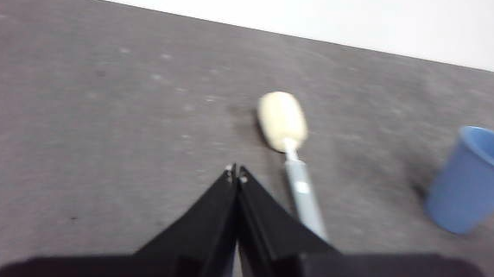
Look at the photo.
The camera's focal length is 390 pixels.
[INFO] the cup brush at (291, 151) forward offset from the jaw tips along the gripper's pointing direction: 29.8 cm.
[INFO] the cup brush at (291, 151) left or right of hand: Right.
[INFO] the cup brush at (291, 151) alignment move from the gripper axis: Right by 6.5 cm, down by 14.7 cm.
